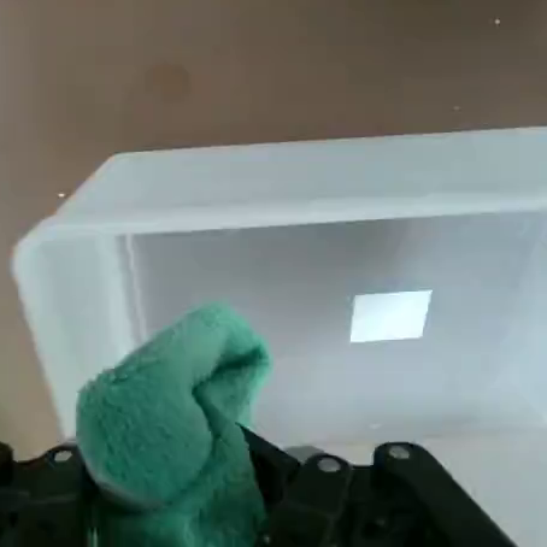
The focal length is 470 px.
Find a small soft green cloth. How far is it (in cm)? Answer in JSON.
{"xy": [160, 441], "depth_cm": 10.4}
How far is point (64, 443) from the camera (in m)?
0.118
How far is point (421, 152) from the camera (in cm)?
19.4
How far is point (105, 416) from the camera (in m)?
0.103
